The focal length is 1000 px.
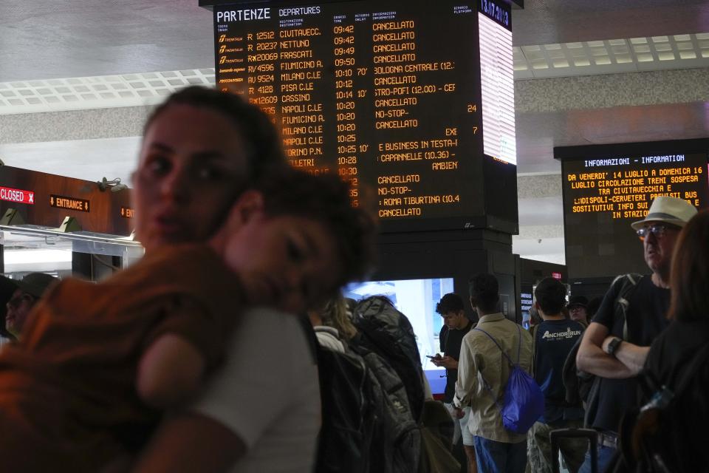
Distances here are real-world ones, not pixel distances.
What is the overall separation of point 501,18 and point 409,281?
209cm

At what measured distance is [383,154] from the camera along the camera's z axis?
702cm

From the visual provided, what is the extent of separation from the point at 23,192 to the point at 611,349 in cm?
759

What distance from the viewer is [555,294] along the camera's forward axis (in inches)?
244

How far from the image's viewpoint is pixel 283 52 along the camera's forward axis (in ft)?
23.6

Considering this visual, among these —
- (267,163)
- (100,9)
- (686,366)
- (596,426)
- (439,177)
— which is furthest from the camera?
(100,9)

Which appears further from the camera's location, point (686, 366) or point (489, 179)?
point (489, 179)

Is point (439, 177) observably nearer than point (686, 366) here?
No

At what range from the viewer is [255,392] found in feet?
3.08

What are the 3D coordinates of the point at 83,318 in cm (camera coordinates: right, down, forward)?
(-25, 7, 90)

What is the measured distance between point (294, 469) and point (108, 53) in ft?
30.0

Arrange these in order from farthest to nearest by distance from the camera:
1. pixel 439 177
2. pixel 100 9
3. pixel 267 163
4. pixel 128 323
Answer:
pixel 100 9 > pixel 439 177 > pixel 267 163 > pixel 128 323

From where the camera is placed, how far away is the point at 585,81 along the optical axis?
39.7ft

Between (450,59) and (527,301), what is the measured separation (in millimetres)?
10351

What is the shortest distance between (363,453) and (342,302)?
24.1 inches

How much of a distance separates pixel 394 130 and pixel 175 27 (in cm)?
272

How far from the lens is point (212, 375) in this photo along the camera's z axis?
3.03 ft

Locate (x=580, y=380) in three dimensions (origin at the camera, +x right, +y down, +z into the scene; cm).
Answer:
(90, 58, 398)

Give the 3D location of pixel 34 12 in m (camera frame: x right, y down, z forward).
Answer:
(-2.69, -1.87, 8.35)

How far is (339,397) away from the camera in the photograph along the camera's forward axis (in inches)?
98.4

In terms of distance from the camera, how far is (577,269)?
41.4 ft

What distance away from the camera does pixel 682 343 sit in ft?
7.62
